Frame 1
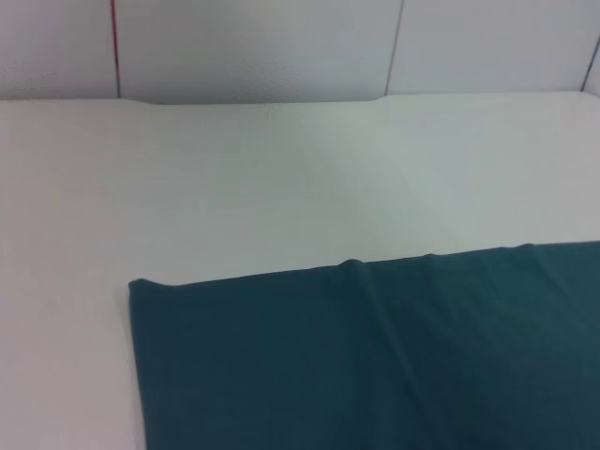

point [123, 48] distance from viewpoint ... 28.6 in
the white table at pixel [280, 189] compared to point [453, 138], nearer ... the white table at pixel [280, 189]
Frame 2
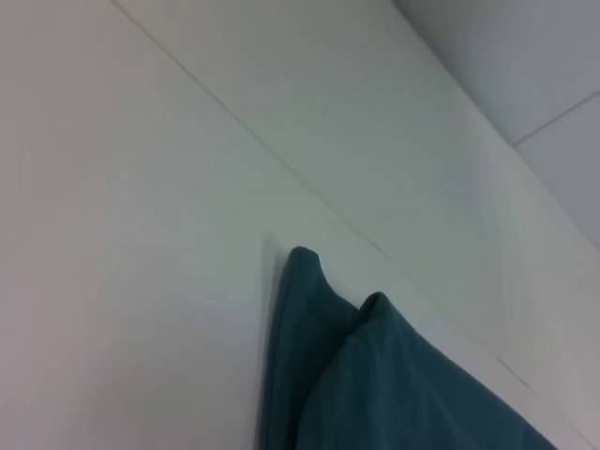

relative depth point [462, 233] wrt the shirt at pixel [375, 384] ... 10.2 in
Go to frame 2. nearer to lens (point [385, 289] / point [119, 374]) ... point [119, 374]
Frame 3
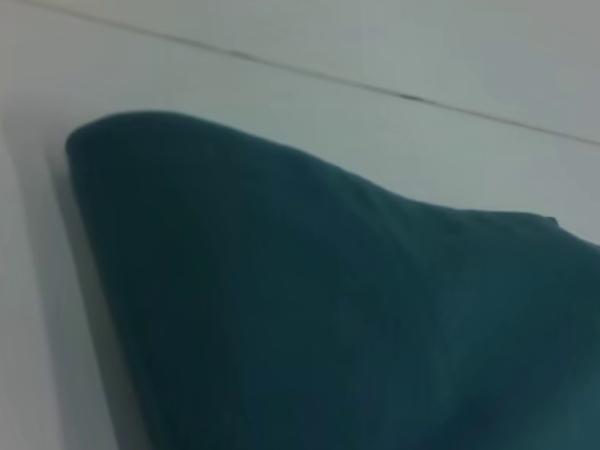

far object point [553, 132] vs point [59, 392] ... point [553, 132]
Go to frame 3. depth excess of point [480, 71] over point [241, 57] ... 5.8 in
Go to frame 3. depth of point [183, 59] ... 14.1 in
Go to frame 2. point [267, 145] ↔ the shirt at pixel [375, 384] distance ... 5.8 in
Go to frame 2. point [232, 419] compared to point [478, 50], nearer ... point [232, 419]
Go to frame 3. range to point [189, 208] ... 10.2 in
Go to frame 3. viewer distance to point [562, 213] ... 19.3 in
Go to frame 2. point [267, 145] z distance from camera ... 13.0 in
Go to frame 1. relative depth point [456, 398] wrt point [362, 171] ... -10.5 in
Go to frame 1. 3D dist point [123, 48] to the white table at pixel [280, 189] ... 11.9 in
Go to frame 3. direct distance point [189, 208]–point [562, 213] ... 11.3 in
